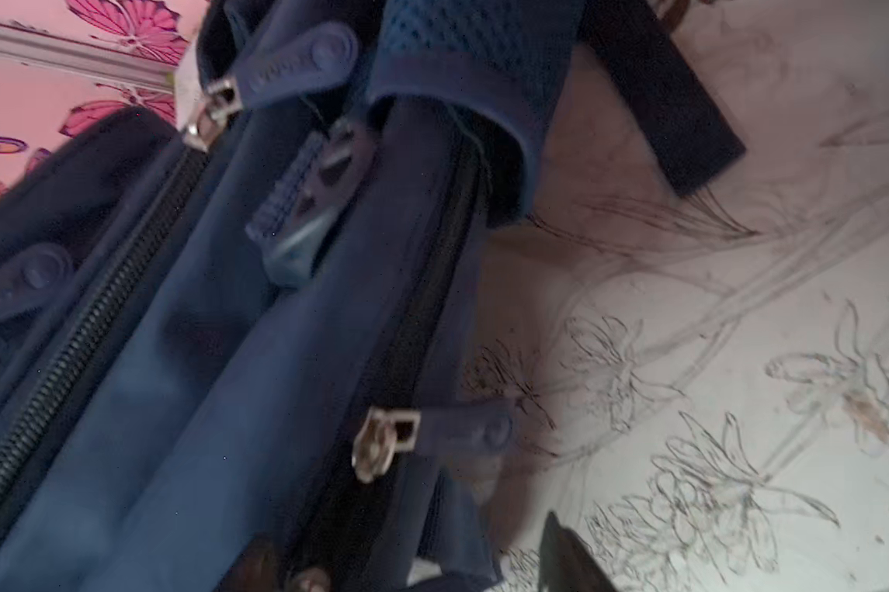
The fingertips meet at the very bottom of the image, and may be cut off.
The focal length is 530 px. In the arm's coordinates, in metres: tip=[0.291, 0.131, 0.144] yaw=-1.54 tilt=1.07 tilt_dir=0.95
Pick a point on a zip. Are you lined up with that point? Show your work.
Zip: pixel (113, 289)
Where the gripper would land, going straight down: (741, 450)
Gap right in the image ≈ -0.074 m
Gap up in the image ≈ 0.048 m
Image right, in the arm's axes = (cos(yaw), sin(yaw)) = (cos(-1.54), sin(-1.54)) = (0.031, -1.000)
Image up, in the arm's axes = (-sin(yaw), cos(yaw)) = (1.000, 0.031)
Move = gap right × image right + gap up × image up = -0.074 × (0.031, -1.000) + 0.048 × (1.000, 0.031) = (0.046, 0.075) m
Target = tip + move = (0.291, 0.131) + (0.046, 0.075) = (0.337, 0.206) m
Length of the move = √(0.046² + 0.075²) = 0.088 m
Lined up (within 0.02 m)? 0.088 ≥ 0.02, so no
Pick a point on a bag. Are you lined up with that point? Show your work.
Bag: pixel (144, 413)
Where the gripper would land, going straight down: (741, 450)
Gap right in the image ≈ -0.061 m
Gap up in the image ≈ 0.020 m
Image right, in the arm's axes = (cos(yaw), sin(yaw)) = (cos(-1.54), sin(-1.54)) = (0.031, -1.000)
Image up, in the arm's axes = (-sin(yaw), cos(yaw)) = (1.000, 0.031)
Move = gap right × image right + gap up × image up = -0.061 × (0.031, -1.000) + 0.020 × (1.000, 0.031) = (0.018, 0.062) m
Target = tip + move = (0.291, 0.131) + (0.018, 0.062) = (0.309, 0.193) m
Length of the move = √(0.018² + 0.062²) = 0.065 m
Lined up (within 0.02 m)? 0.065 ≥ 0.02, so no
